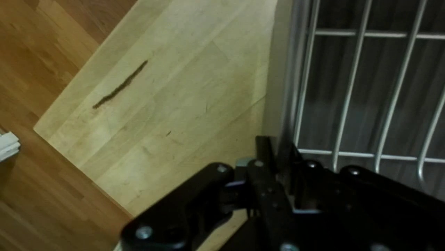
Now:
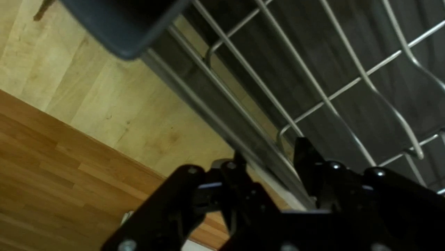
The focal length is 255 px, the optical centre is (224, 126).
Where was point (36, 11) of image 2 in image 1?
[95, 102]
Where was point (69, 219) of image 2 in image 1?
[69, 230]
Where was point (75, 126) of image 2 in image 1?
[99, 184]
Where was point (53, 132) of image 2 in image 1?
hidden
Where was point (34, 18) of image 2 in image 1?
[93, 107]
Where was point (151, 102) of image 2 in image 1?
[163, 180]
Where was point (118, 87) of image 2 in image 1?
[140, 164]
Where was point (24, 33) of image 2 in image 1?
[82, 114]
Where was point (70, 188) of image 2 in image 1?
[79, 200]
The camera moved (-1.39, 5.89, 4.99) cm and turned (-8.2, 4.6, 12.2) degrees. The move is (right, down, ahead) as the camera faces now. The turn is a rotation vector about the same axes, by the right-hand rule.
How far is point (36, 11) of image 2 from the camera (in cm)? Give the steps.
Same point in image 1: (95, 102)
Lens distortion: small
With the camera's turn undone = (95, 102) rotated by (8.2, -4.6, -12.2) degrees = (59, 95)
Shift in y = 95 - 11 = 84 px
Pixels from centre = 95 - 126 = -31 px
Depth = (focal length * move down - pixels from centre * move ahead) / shift = (255 * 5.89 - (-31) * 4.99) / 84 = (1501.95 - (-154.69)) / 84 = 1656.64 / 84 = 19.7 cm
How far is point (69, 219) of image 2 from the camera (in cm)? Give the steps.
Same point in image 1: (69, 230)
Lens distortion: small
With the camera's turn undone = (69, 230) rotated by (8.2, -4.6, -12.2) degrees = (72, 225)
Shift in y = 225 - 219 = 6 px, too small to triangulate
Depth ≈ 164.0 cm
